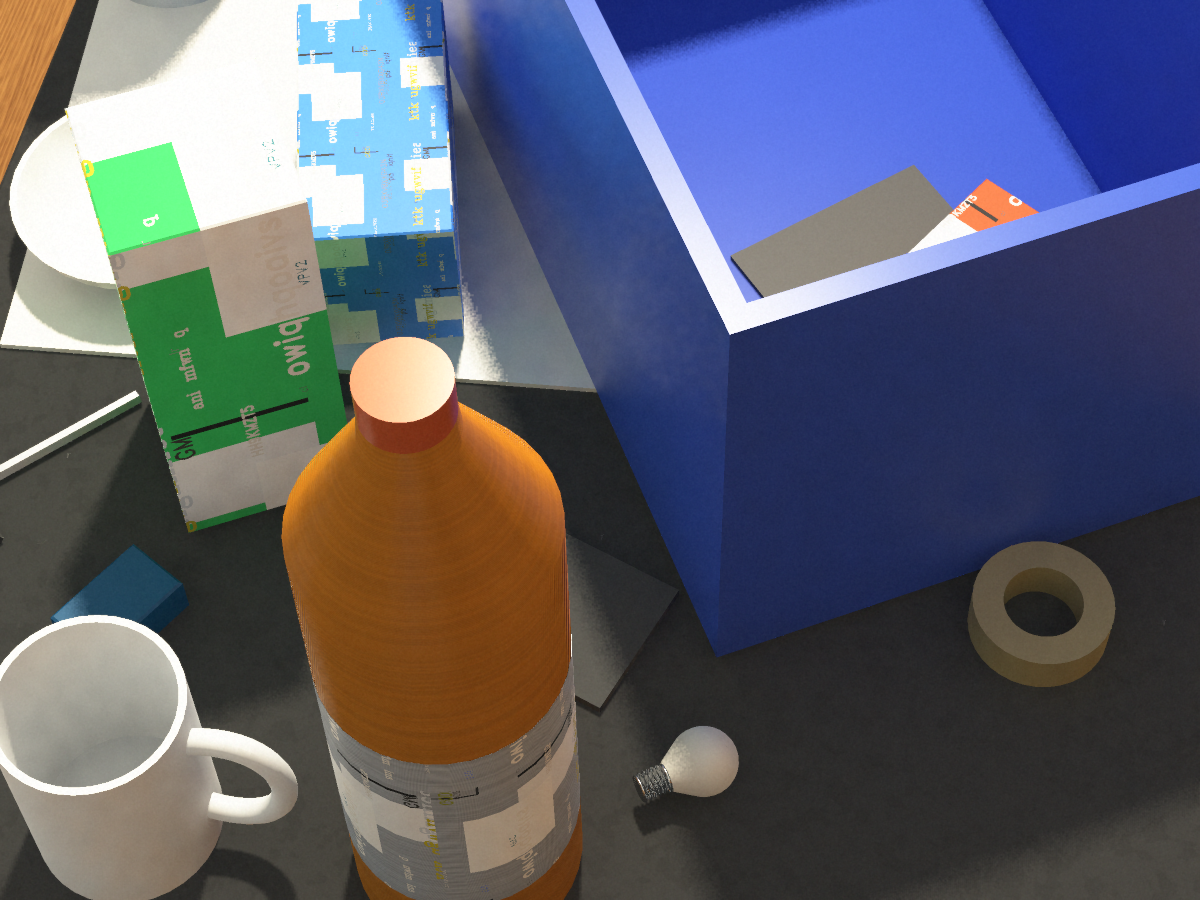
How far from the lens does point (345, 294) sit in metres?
1.083

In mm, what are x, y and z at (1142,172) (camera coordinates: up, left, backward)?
(120, -235, -1100)

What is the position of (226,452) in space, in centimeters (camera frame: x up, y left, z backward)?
(-0.1, 15.0, -102.3)

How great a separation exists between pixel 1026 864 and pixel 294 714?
293mm

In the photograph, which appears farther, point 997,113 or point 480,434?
point 997,113

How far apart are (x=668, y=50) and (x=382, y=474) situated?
1.676ft

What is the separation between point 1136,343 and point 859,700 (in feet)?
0.604

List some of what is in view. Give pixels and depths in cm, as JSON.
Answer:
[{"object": "bulb", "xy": [692, 766], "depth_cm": 97.4}, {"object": "mug", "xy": [102, 730], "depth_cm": 100.0}]

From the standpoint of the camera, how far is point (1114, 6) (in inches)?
42.37

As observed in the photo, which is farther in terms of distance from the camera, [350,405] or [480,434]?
[350,405]

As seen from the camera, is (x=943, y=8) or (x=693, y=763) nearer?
(x=693, y=763)

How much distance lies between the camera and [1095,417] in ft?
3.201

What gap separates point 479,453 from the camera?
0.752m

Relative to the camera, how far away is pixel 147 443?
1.090 m

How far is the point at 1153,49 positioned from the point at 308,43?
361mm

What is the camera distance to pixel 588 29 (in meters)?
0.917

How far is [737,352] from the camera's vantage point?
851 mm

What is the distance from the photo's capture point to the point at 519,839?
89.5 centimetres
